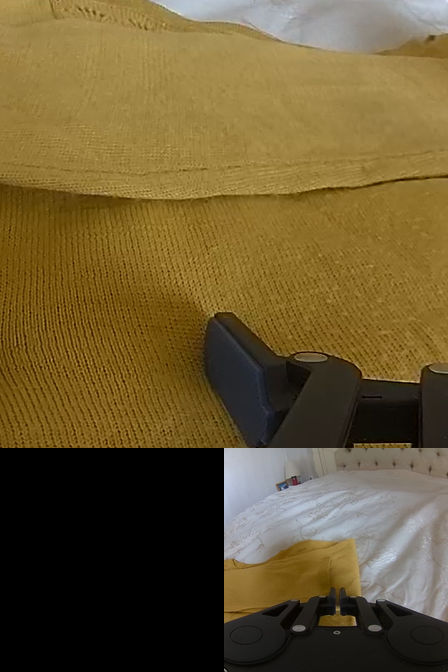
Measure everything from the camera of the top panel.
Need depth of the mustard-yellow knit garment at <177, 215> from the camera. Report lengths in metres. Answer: about 0.173 meters
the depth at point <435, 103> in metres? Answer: about 0.283 meters
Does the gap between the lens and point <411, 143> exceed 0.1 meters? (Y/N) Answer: Y
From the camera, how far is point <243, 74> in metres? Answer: about 0.261 meters
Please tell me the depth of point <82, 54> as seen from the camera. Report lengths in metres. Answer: about 0.245 meters
